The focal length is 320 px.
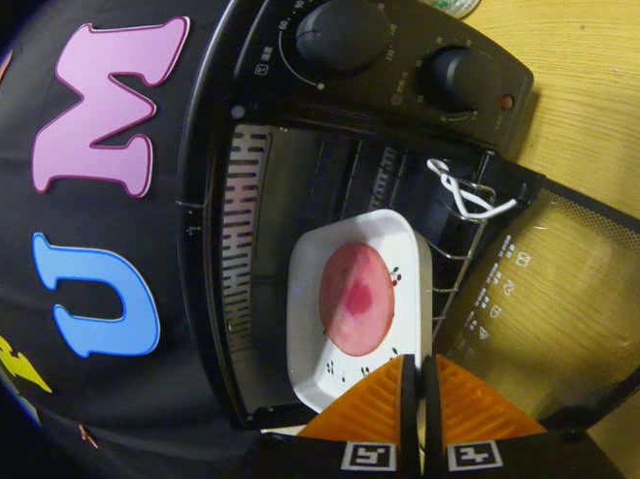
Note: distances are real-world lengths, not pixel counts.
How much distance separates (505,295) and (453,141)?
0.13 metres

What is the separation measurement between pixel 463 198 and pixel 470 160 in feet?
0.11

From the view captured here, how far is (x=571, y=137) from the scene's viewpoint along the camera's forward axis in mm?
139

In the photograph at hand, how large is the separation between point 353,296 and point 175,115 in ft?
1.60

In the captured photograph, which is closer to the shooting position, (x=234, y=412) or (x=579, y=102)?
(x=579, y=102)

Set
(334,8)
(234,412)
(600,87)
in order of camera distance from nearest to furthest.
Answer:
1. (334,8)
2. (600,87)
3. (234,412)

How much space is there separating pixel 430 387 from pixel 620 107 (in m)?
0.20

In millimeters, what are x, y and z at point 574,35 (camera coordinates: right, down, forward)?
(153, -164, 118)

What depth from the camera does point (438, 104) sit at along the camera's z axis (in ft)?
0.43

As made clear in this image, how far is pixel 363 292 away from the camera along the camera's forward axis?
20.0 centimetres

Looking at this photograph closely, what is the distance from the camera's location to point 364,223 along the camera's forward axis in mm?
196

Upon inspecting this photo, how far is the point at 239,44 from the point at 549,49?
204 millimetres

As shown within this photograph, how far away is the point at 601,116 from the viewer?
4.58 inches

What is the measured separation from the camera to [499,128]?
5.96 inches

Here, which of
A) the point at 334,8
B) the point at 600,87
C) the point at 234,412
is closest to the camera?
the point at 334,8

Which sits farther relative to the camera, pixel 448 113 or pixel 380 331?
pixel 380 331

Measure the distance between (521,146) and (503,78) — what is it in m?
0.07

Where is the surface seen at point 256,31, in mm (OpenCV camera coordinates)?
(-32, -87, 94)

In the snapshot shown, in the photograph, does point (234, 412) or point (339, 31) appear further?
point (234, 412)

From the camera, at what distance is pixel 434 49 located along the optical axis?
116 millimetres

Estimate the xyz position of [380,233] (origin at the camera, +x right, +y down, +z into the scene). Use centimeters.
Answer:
(3.6, -0.4, 19.1)

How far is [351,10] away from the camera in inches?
3.57

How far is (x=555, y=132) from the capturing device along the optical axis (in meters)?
0.15
